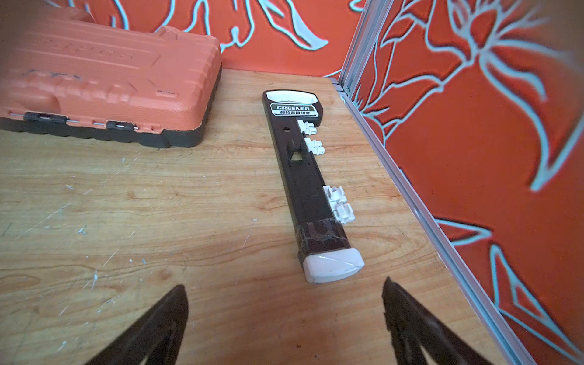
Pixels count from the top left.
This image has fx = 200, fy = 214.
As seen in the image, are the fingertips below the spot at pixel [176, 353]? no
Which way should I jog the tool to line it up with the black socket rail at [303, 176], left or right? right
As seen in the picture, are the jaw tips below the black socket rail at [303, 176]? yes
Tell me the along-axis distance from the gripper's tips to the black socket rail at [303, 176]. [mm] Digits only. 144
